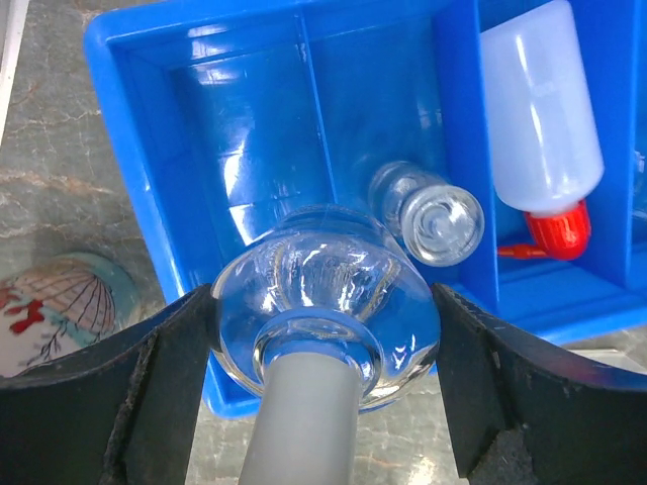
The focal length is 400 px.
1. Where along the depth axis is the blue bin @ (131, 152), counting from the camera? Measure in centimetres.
I'd estimate 17 cm.
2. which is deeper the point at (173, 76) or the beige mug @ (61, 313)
The point at (173, 76) is further.
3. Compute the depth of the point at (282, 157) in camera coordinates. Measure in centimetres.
About 26 cm from the camera.
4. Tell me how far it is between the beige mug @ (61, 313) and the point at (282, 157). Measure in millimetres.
It comes to 151 mm.
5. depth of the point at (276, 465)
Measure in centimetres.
Maybe 8 cm.
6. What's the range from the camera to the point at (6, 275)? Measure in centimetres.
Its depth is about 26 cm.
